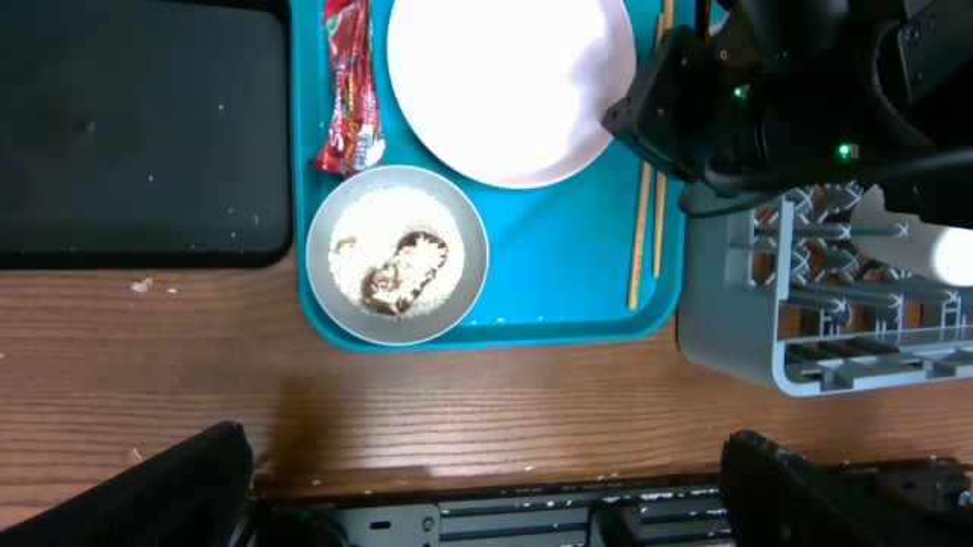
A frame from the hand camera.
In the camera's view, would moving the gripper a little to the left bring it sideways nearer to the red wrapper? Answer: yes
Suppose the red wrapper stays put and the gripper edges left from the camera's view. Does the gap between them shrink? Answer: yes
